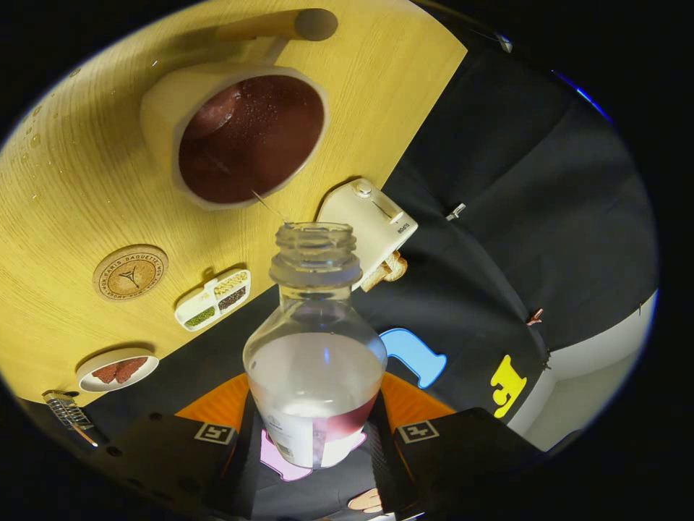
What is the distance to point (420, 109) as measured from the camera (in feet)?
1.34

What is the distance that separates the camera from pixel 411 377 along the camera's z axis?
0.67m

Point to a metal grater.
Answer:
[69, 412]

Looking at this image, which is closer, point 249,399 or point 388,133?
point 249,399

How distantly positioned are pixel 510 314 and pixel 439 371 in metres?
0.59

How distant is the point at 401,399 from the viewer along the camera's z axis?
93mm

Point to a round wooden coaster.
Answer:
[130, 272]

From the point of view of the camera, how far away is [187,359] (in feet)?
1.59

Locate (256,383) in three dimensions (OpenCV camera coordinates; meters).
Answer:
(-0.036, 0.057, 0.079)

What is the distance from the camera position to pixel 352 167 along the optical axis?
0.40 m

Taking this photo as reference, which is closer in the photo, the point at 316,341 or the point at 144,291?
the point at 316,341

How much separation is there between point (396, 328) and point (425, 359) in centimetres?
17.4

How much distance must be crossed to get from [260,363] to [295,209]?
33.7cm

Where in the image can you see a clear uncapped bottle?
[314,346]

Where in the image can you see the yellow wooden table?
[61, 180]

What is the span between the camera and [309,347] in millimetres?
82

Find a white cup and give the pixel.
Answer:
(236, 134)

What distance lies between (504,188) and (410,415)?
3.872 ft

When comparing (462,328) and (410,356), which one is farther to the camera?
(462,328)

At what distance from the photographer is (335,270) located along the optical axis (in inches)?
3.33

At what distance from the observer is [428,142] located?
966 mm

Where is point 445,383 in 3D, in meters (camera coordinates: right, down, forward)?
(0.372, 0.493, 0.691)
